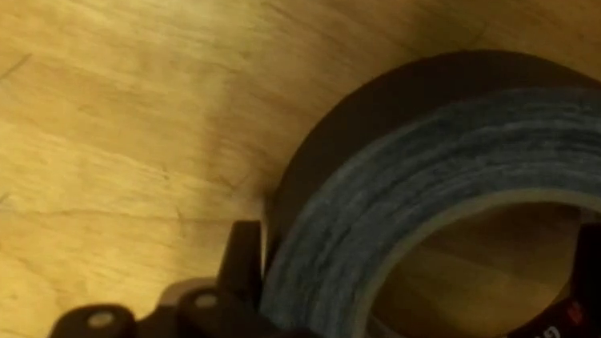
What's the distance from my viewpoint to the tape near x=494, y=141?
1: 54.9 cm 2: 26.4 cm 3: 12.7 cm
Answer: 3: 12.7 cm
What's the distance from my viewpoint to the surface at x=429, y=42?
1: 16.8 cm 2: 27.3 cm 3: 44.4 cm 4: 10.3 cm
Answer: 1: 16.8 cm
What's the distance from my viewpoint to the surface at x=25, y=198?
1: 62.5 cm 2: 18.7 cm 3: 114.1 cm 4: 34.2 cm
Answer: 2: 18.7 cm
What's the distance from my viewpoint to the surface at x=129, y=18?
1: 16.6 cm 2: 9.4 cm
Answer: 1: 16.6 cm
What's the distance from my viewpoint to the surface at x=433, y=263?
1: 9.0 cm 2: 19.4 cm
Answer: 2: 19.4 cm
